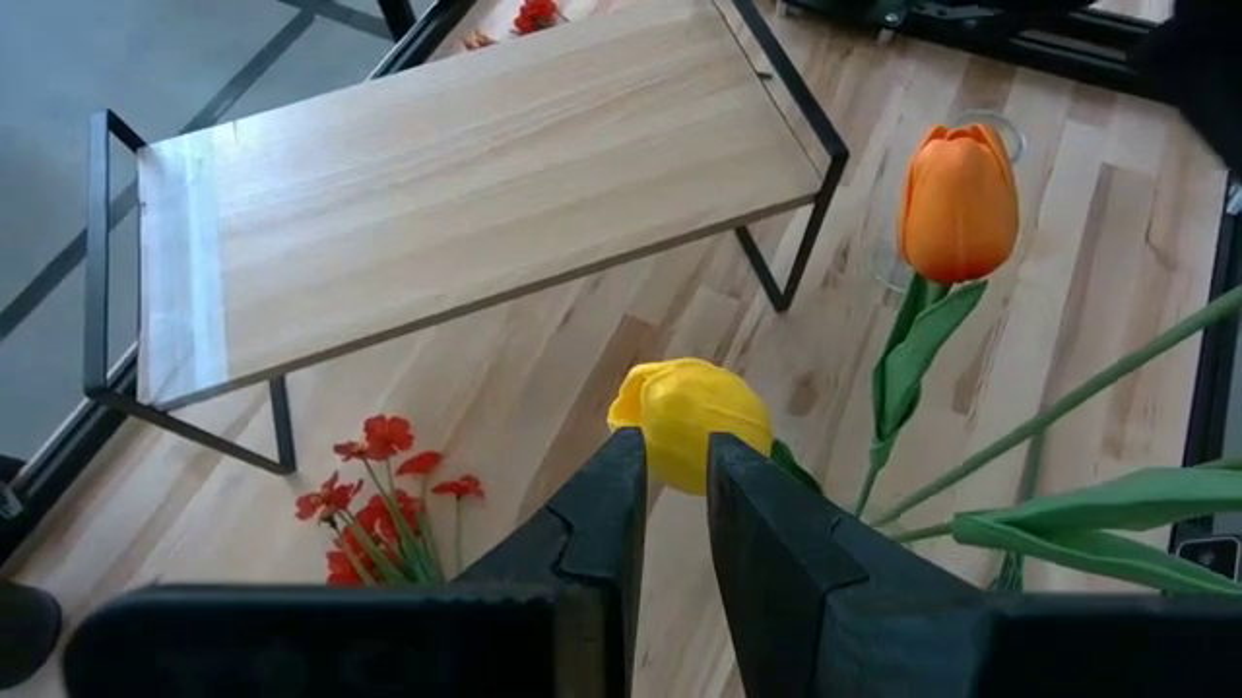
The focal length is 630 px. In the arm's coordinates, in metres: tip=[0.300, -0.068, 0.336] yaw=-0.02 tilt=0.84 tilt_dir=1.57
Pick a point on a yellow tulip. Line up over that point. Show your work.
Yellow tulip: pixel (693, 415)
Where the gripper would land: (655, 626)
Error right in the picture ≈ 0.005 m
Error up in the picture ≈ 0.025 m
Picture right, in the arm's axes = (cos(yaw), sin(yaw)) = (cos(-0.02), sin(-0.02)) = (1.000, -0.020)
Picture up, in the arm's axes = (-sin(yaw), cos(yaw)) = (0.020, 1.000)
Move = error right × picture right + error up × picture up = 0.005 × (1.000, -0.020) + 0.025 × (0.020, 1.000) = (0.005, 0.025) m
New position = tip + move = (0.300, -0.068) + (0.005, 0.025) = (0.305, -0.043) m
Distance to move = √(0.005² + 0.025²) = 0.025 m
Lined up already (within 0.02 m)? 0.025 ≥ 0.02, so no
